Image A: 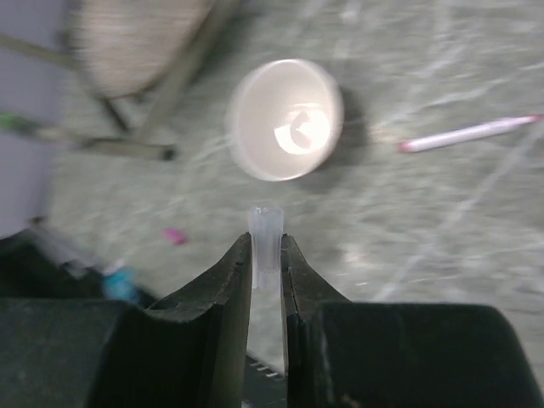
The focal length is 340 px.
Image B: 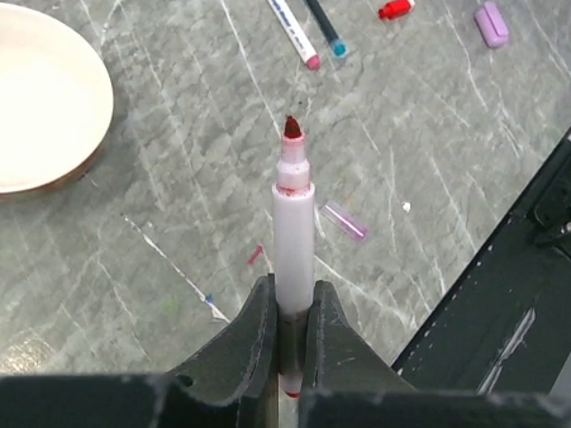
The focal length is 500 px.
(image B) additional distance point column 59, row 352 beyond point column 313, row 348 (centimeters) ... 21.0
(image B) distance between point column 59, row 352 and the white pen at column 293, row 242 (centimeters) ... 25.0
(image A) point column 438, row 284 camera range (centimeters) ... 31.9
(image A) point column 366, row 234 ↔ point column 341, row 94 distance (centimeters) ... 15.1
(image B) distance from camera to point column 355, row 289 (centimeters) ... 37.2
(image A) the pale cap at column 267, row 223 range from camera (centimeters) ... 13.8
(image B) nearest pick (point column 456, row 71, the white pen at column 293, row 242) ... white pen at column 293, row 242
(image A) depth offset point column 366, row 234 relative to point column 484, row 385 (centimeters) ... 32.1
